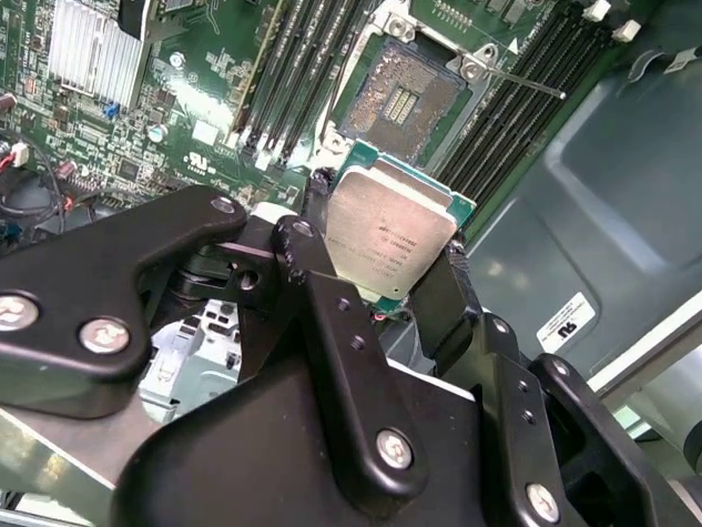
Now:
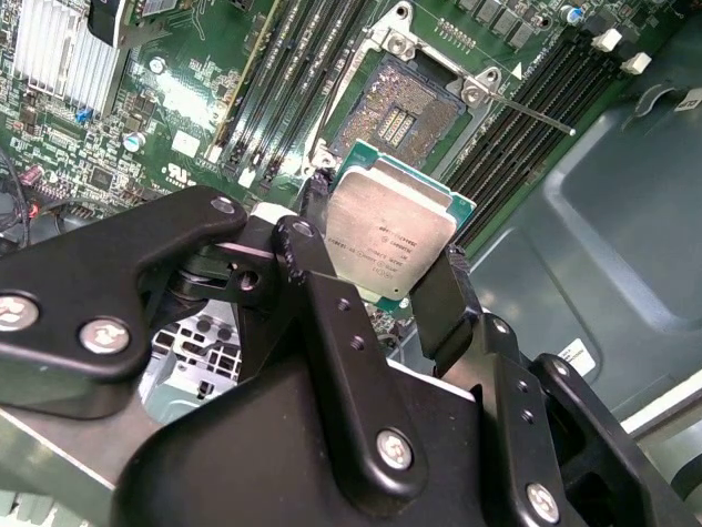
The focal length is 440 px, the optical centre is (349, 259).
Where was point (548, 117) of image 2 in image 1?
[546, 86]
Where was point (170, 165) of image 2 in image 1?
[191, 154]
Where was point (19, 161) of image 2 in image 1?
[54, 157]
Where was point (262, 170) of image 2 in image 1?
[276, 153]
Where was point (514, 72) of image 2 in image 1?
[510, 47]
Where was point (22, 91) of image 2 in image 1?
[55, 91]
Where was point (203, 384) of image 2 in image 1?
[230, 356]
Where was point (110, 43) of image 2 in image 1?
[138, 38]
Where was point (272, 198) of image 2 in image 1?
[286, 181]
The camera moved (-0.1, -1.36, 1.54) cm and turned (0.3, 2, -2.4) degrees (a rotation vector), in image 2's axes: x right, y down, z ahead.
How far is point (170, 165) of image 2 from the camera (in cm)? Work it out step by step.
In image 1: (191, 154)
Lens distortion: small
Without the rotation = (191, 154) rotated by (-0.3, -2, 2.4) degrees = (178, 148)
Parallax in y = 148 - 165 = -17 px
Pixels from centre = 148 - 259 = -111 px
Depth = (focal length * move down - pixels from centre * move ahead) / parallax = (440 * (-1.36) - (-111) * 1.54) / (-17) = (-598.4 - (-170.94)) / (-17) = -427.46 / (-17) = 25.1 cm
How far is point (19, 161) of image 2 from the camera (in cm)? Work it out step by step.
In image 1: (54, 157)
Lens distortion: small
Without the rotation = (54, 157) rotated by (-0.3, -2, 2.4) degrees = (36, 144)
Parallax in x = 36 - 19 = 17 px
Pixels from centre = 36 - 349 = -313 px
Depth = (focal length * move right - pixels from centre * move ahead) / parallax = (440 * (-0.1) - (-313) * 1.54) / 17 = (-44 - (-482.02)) / 17 = 438.02 / 17 = 25.8 cm
